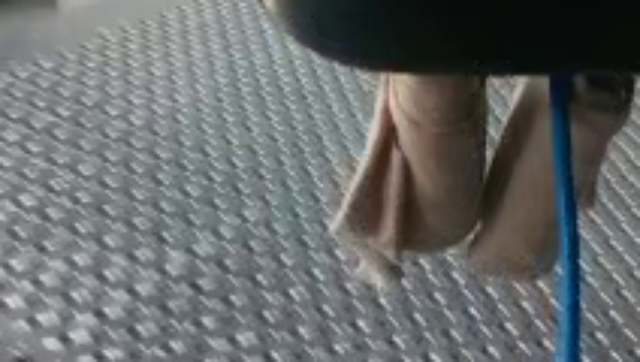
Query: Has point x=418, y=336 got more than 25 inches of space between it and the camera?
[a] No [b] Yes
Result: a
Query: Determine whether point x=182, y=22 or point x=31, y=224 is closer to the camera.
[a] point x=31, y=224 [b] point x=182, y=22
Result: a
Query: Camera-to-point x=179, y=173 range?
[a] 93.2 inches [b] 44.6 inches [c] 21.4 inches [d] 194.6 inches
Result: c
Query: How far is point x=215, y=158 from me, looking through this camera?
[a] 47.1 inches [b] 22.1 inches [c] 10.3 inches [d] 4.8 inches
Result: b
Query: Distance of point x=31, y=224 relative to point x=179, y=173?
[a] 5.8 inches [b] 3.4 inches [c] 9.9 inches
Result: b
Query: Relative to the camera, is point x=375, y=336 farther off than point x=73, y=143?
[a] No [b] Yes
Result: a
